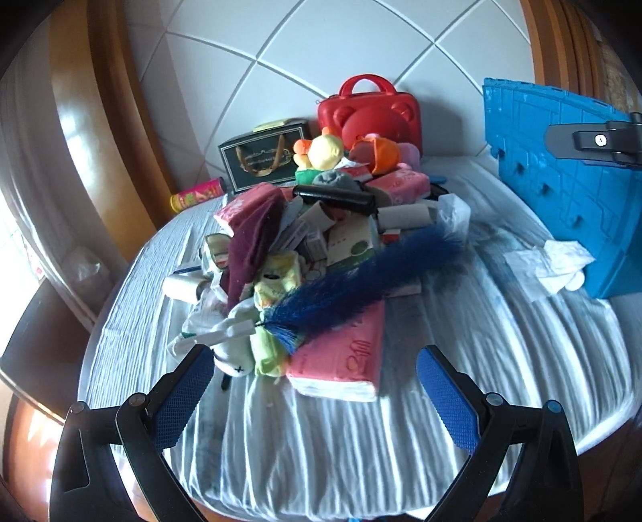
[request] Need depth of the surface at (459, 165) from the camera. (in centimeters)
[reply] about 64.3 centimeters
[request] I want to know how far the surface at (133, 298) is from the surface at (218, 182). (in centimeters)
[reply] about 47.3 centimeters
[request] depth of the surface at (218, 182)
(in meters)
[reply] about 0.744 meters
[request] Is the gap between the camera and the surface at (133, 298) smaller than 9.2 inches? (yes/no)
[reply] no
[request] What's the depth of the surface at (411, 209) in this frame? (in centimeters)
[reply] about 41.6 centimeters
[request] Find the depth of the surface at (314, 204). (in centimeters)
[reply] about 38.5 centimeters
